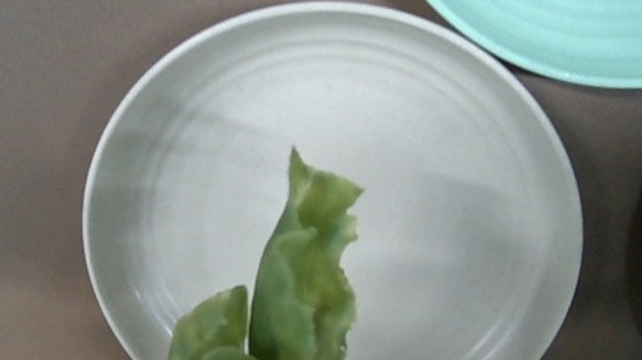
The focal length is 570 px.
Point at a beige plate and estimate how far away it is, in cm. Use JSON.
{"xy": [415, 146], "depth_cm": 22.5}
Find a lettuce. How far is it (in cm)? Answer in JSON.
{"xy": [290, 310], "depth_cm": 12.9}
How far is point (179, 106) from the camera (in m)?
0.220
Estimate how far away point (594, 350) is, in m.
0.262
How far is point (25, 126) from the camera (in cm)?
24.3
